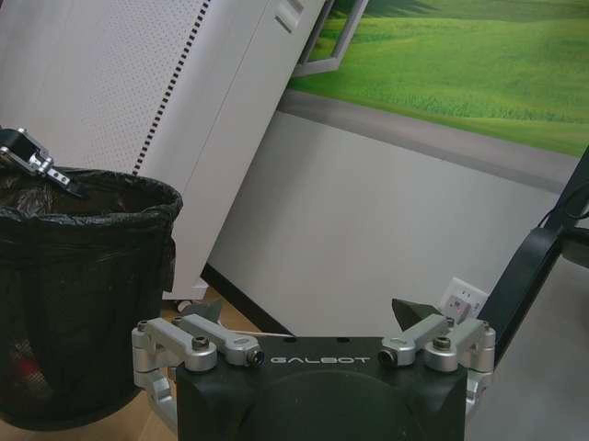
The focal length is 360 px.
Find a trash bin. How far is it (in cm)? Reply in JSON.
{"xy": [83, 285], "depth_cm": 34.2}
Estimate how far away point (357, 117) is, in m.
1.098
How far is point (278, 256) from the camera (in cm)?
118.7
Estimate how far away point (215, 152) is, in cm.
86.9
